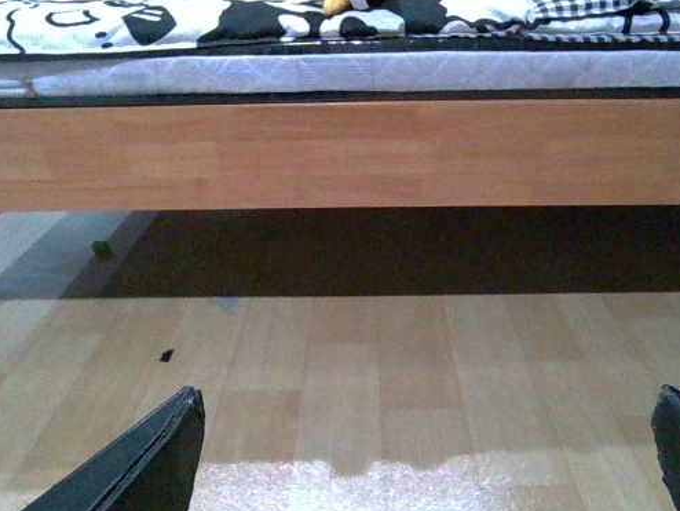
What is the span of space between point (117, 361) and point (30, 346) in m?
0.187

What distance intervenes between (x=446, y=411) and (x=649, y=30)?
66.2cm

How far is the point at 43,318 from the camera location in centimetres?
110.2

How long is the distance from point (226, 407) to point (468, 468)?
1.274ft

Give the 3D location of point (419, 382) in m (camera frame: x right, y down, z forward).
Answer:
(0.132, 0.212, 0.902)

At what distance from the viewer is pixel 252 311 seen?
3.567 ft

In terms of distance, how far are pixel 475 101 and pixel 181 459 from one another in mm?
796

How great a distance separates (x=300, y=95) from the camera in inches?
32.94

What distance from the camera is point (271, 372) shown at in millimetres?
940

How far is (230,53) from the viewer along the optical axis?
2.769 ft

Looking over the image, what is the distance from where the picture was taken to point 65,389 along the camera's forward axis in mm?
929

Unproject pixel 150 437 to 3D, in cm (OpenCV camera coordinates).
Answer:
(-2.9, 2.8, 8.5)

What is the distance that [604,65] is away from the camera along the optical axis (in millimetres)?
800

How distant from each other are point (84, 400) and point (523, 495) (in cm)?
69.5

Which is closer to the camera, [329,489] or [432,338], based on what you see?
[329,489]

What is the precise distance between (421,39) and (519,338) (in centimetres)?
53.8

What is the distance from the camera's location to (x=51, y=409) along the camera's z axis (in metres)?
0.886

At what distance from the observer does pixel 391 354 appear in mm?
962

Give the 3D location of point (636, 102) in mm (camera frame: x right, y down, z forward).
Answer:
(437, -226, 790)
